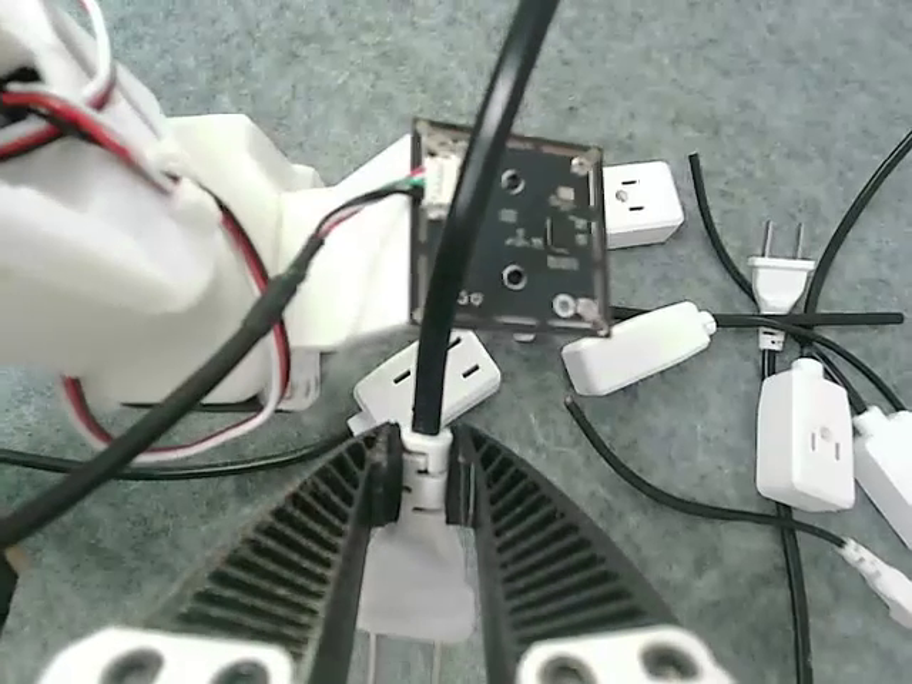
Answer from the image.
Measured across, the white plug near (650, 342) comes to 21 mm.
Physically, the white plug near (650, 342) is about 59 mm in length.
